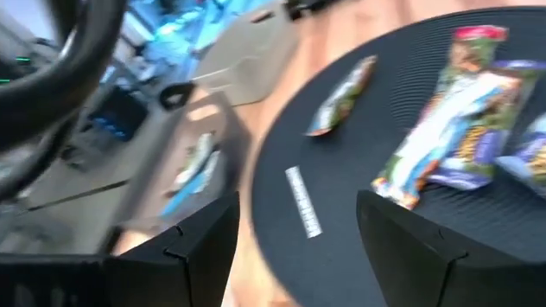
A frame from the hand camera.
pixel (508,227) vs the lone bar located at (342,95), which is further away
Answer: It's the lone bar located at (342,95).
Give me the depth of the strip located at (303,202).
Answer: Looks like 304 mm.
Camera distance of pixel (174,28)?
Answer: Pixel (174,28) sits about 4713 mm away.
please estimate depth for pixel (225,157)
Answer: The depth is 362 mm.
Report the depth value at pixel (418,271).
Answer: 67 mm, roughly.
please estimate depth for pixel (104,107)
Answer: 3191 mm.
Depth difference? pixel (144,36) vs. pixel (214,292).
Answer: My estimate is 4434 mm.
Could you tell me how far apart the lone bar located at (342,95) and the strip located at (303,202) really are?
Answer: I get 142 mm.
